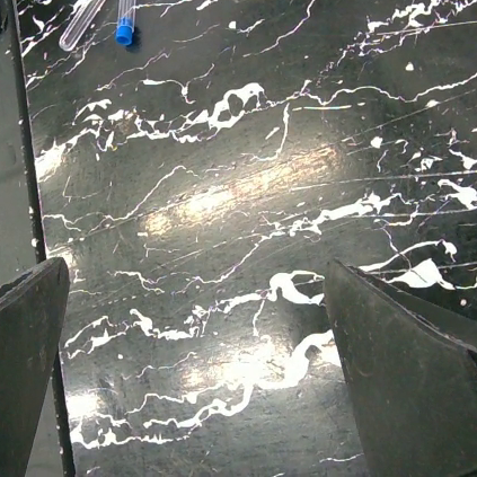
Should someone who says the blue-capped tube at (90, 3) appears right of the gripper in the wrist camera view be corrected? yes
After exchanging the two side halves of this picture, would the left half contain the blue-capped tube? no
